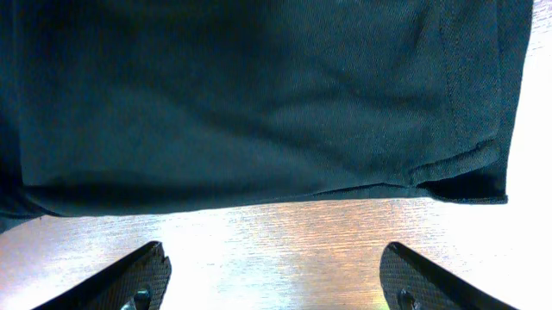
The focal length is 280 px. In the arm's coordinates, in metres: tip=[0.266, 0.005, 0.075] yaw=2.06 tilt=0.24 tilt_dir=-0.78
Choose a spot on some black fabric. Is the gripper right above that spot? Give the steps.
Black fabric: at (221, 103)
Going straight down, the gripper lands at: (306, 147)
Offset right in the picture ≈ -0.053 m
Offset up in the picture ≈ 0.022 m
Picture right, in the arm's axes = (cos(yaw), sin(yaw)) = (cos(2.06), sin(2.06)) = (-0.470, 0.883)
Picture up, in the arm's axes = (-sin(yaw), cos(yaw)) = (-0.883, -0.470)
Move = offset right × picture right + offset up × picture up = -0.053 × (-0.470, 0.883) + 0.022 × (-0.883, -0.470) = (0.005, -0.057) m
New position = tip + move = (0.266, 0.005) + (0.005, -0.057) = (0.271, -0.052) m
Length of the move = √(0.005² + (-0.057)²) = 0.057 m
Lined up (within 0.02 m)? 0.057 ≥ 0.02, so no
